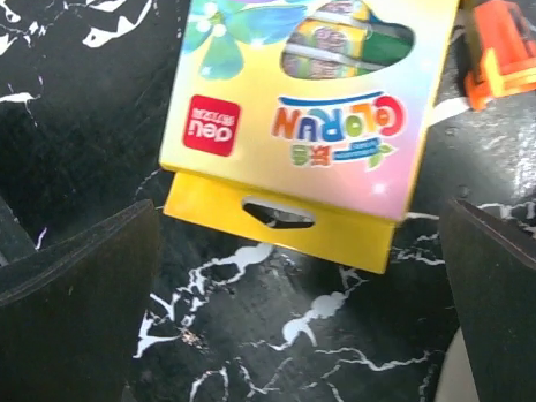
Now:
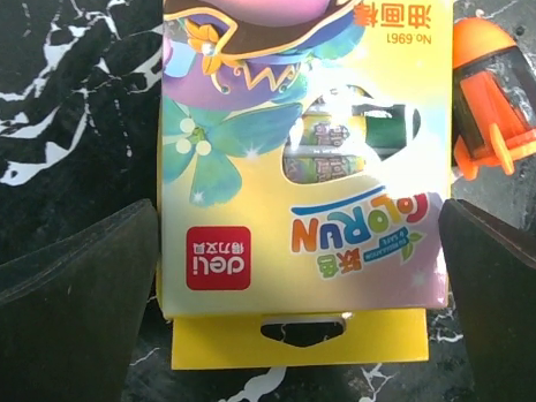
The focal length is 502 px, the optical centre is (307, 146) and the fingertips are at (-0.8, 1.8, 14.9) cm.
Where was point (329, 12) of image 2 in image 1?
out of view
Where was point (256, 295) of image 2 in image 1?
[235, 164]
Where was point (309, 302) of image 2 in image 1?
[278, 182]
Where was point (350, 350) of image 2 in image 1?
[320, 246]
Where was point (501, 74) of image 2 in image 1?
[512, 2]
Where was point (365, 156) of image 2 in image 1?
[357, 66]
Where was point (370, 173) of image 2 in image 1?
[357, 81]
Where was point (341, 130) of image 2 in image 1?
[340, 38]
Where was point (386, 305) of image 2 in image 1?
[346, 205]
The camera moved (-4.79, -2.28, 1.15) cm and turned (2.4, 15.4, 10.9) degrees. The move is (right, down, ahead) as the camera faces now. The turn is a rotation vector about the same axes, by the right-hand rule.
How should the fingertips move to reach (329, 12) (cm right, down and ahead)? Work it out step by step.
Match in image 1: out of view, so can't triangulate
Estimated depth ≈ 14.9 cm
Right of the camera = (x - centre x) · depth / focal length = (329 - 307) · 14.9 / 502 = 0.7 cm
Down from the camera = (y - centre y) · depth / focal length = (12 - 146) · 14.9 / 502 = -4.0 cm
Offset = (right, down, depth) - fingertips = (0.7, -4.0, 14.9) - (-0.8, 1.8, 14.9) = (1.5, -5.8, 0.0) cm
Would closing now pinch that exact spot? no
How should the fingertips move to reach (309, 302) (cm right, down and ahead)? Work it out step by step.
Match in image 1: (278, 182)
Lens distortion: small
With the camera's turn undone = (278, 182) rotated by (-2.4, -15.4, -10.9) degrees = (148, 224)
Shift in x = 148 - 309 = -161 px
Pixels from centre = 148 - 307 = -159 px
Depth = (focal length · move right - pixels from centre · move ahead) / shift = (502 · (-4.79) - (-159) · 1.15) / (-161) = (-2404.58 - (-182.85)) / (-161) = -2221.73 / (-161) = 13.8 cm
Right of the camera = (x - centre x) · depth / focal length = (309 - 307) · 13.8 / 502 = 0.1 cm
Down from the camera = (y - centre y) · depth / focal length = (302 - 146) · 13.8 / 502 = 4.3 cm
Offset = (right, down, depth) - fingertips = (0.1, 4.3, 13.8) - (-0.8, 1.8, 14.9) = (0.9, 2.5, -1.1) cm
Would closing now pinch that exact spot? maybe
